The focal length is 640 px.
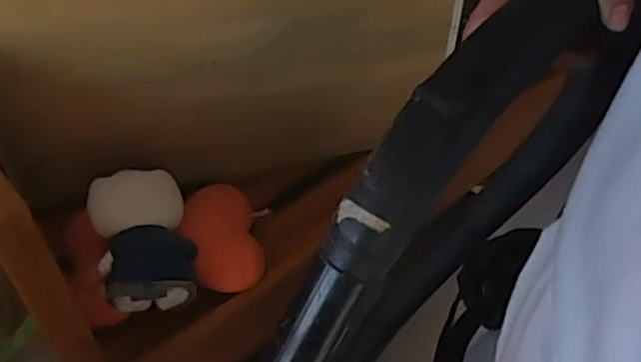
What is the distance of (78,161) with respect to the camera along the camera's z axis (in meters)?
0.97

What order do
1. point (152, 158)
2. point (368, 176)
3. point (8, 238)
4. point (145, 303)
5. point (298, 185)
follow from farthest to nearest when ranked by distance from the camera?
point (298, 185)
point (152, 158)
point (145, 303)
point (8, 238)
point (368, 176)

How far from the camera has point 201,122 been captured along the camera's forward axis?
3.275 feet

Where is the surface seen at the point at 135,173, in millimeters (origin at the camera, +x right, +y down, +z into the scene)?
(-263, -11, 908)

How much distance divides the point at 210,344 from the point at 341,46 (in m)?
0.48

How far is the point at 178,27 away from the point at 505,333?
62.8 cm

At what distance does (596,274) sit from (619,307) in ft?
0.07

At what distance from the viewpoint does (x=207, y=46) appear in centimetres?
89.4

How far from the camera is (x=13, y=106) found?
34.92 inches

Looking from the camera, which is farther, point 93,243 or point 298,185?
point 298,185

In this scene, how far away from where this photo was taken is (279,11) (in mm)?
874

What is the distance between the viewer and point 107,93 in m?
0.92

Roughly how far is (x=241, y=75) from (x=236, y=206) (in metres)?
0.20

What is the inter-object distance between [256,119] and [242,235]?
196 millimetres

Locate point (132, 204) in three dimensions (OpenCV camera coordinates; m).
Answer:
(-0.260, 0.032, 0.881)

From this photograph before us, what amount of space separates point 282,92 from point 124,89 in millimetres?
238

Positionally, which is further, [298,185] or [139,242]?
[298,185]

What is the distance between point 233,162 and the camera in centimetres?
106.9

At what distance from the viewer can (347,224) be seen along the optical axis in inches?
10.52

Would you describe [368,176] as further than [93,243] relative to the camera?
No

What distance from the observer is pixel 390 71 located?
1.04 meters

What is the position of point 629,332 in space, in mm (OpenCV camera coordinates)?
(116, 57, 239)

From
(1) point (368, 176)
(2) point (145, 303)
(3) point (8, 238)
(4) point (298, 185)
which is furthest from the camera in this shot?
(4) point (298, 185)
